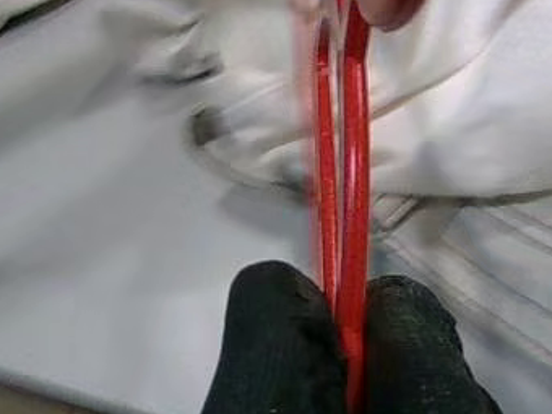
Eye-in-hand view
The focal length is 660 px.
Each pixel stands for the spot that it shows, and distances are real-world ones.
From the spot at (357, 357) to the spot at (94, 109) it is 34.1 centimeters.
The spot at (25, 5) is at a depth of 54.4 centimeters.
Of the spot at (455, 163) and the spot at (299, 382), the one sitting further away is the spot at (455, 163).
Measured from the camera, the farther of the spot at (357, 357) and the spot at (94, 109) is the spot at (94, 109).
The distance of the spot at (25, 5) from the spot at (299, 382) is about 55.3 centimeters.
